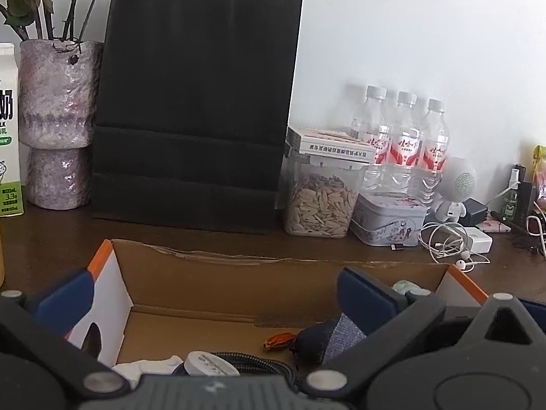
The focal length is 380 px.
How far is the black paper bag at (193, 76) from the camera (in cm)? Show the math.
True size ≈ 24.7 cm
Edge pixels: (102, 65), (290, 89)
Apparent size = √((290 - 102)² + (89 - 65)²) = 190 px
Distance from the camera = focal length · true size / apparent size = 380 · 24.7 / 190 = 49.4 cm
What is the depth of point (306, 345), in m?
0.27
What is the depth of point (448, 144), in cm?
57.8
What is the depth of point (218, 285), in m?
0.32
